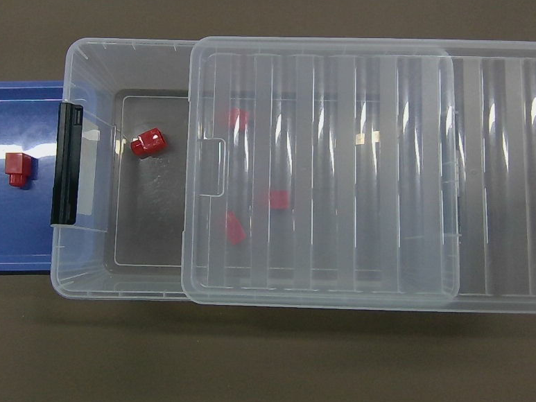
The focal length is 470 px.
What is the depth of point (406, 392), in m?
0.815
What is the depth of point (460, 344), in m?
0.817
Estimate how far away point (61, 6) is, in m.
0.891
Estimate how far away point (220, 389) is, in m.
0.815
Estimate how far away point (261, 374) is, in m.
0.818
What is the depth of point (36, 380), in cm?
81.1
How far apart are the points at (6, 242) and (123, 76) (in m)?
0.363
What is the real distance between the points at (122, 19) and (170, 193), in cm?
34.3
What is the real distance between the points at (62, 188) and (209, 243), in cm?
22.6
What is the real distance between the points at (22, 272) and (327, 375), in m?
0.558
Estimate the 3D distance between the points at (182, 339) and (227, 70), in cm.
46.5
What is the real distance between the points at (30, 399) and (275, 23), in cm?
79.3
